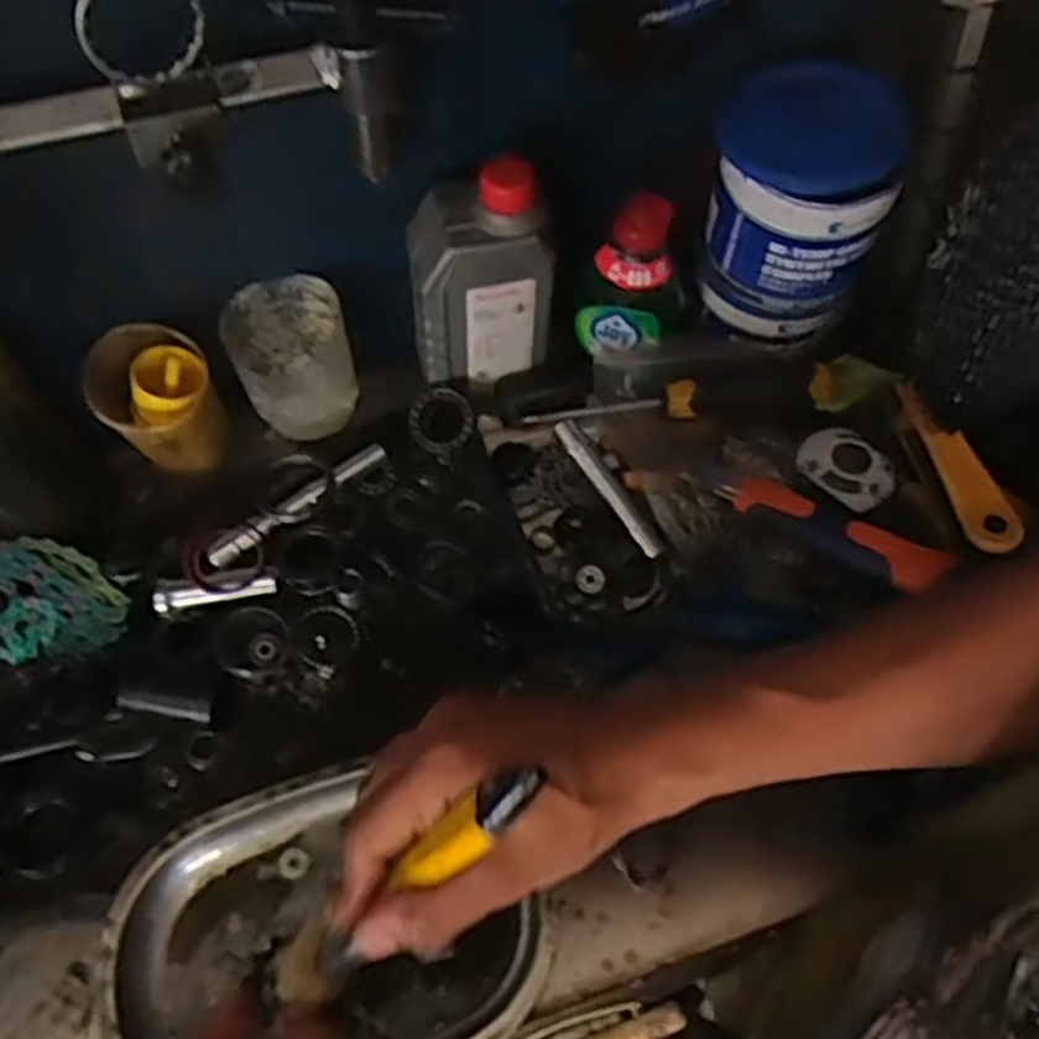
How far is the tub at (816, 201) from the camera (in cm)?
57.9
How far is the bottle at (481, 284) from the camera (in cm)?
59.2
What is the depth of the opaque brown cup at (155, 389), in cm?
57.9
